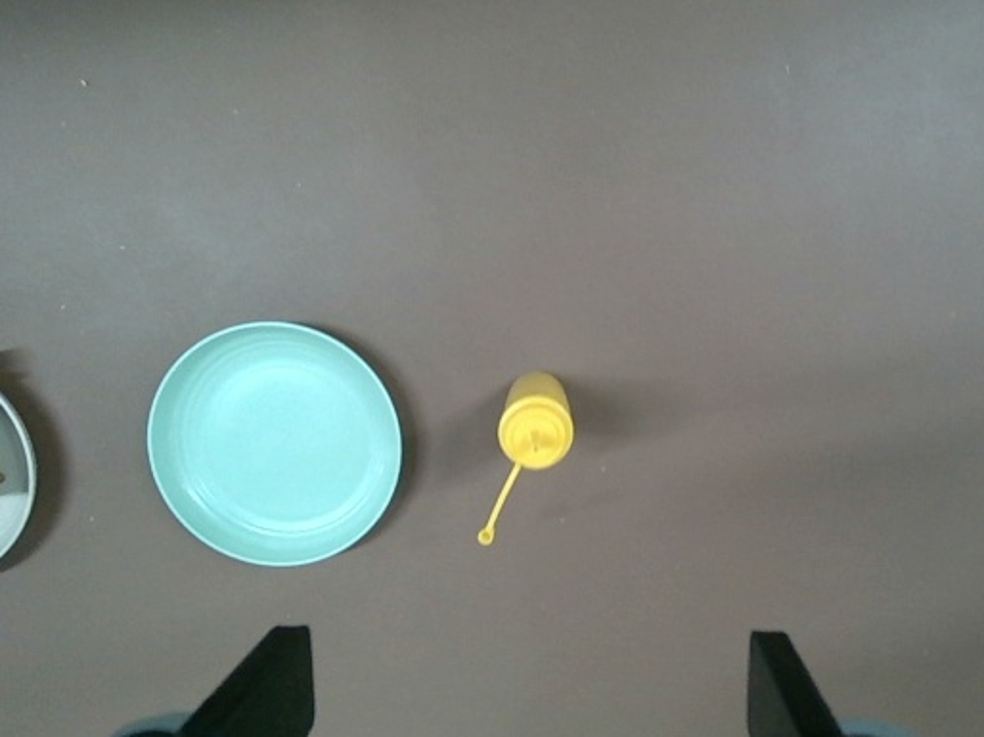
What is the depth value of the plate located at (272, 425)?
60.1 centimetres
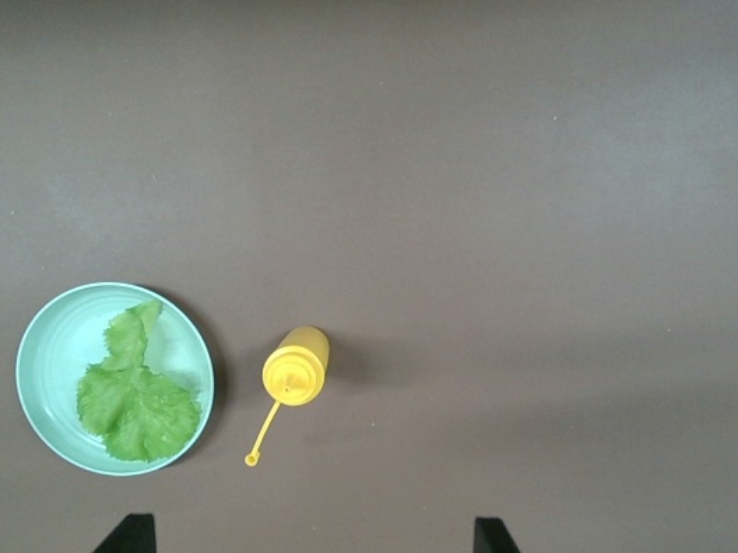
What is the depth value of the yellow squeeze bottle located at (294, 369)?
41.1 centimetres
